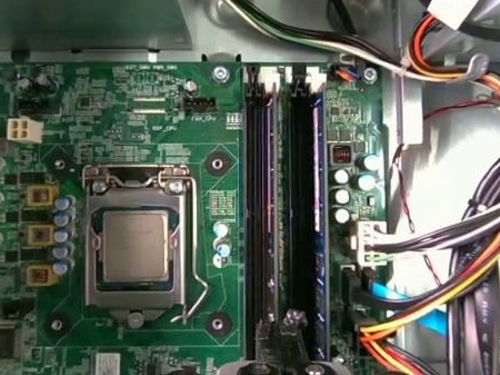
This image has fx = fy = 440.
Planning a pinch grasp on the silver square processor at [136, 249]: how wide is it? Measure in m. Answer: Just about 0.030 m.
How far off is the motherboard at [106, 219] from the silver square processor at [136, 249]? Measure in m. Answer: It's about 0.020 m.
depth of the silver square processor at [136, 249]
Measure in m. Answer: About 0.202 m.
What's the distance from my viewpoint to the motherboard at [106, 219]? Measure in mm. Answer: The camera is 203 mm from the motherboard at [106, 219].
